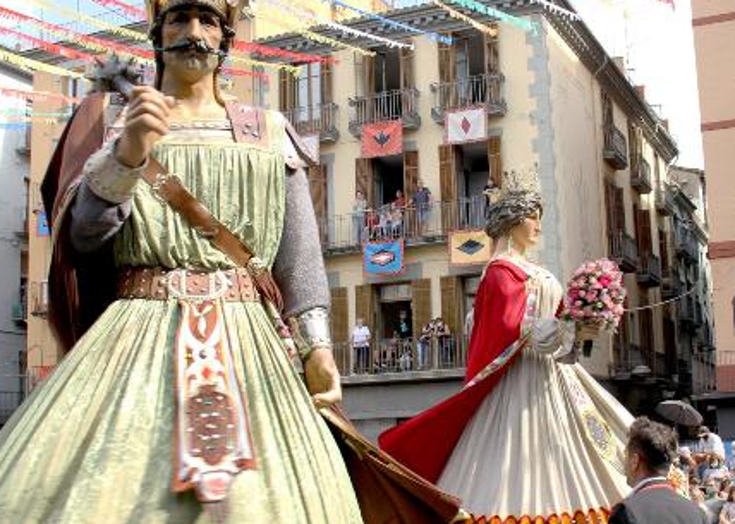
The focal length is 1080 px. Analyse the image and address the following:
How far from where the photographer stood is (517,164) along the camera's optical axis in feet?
88.9

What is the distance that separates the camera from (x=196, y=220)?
325 cm

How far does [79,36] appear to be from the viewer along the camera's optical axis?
49.5 ft

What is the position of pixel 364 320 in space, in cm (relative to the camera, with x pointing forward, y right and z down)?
(2839, -6, 154)

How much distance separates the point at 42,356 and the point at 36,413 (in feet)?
102

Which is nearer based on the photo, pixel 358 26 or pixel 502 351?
pixel 502 351

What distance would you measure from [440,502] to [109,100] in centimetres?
173

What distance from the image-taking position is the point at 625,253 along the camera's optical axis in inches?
1244

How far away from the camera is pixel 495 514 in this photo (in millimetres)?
6667

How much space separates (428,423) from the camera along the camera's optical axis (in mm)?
7258

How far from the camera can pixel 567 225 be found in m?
27.4

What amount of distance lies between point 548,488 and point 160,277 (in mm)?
4022

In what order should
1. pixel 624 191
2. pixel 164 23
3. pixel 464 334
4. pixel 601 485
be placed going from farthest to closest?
pixel 624 191 > pixel 464 334 > pixel 601 485 > pixel 164 23

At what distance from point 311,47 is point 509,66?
5728mm

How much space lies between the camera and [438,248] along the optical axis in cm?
2751

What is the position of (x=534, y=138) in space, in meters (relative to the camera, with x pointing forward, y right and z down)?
(27.08, 4.19, -3.09)

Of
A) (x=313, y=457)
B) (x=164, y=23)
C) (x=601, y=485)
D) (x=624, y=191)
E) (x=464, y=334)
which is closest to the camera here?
(x=313, y=457)

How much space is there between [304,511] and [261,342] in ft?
1.91

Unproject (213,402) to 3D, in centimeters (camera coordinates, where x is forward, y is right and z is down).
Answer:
(287, -41, 37)

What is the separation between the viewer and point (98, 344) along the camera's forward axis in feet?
10.1

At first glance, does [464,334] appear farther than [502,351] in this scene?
Yes

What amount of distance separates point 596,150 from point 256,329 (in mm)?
28669
